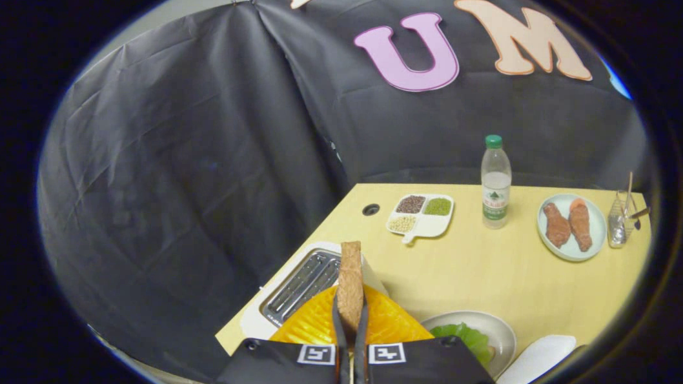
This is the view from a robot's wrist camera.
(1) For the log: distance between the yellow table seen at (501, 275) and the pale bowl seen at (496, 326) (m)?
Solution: 0.128 metres
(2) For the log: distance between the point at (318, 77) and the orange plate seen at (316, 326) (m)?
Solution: 0.837 metres
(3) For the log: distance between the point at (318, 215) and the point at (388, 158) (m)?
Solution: 0.392 metres
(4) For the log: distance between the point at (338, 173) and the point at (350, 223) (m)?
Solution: 0.352 metres
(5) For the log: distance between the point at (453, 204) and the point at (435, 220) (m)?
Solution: 0.077 metres
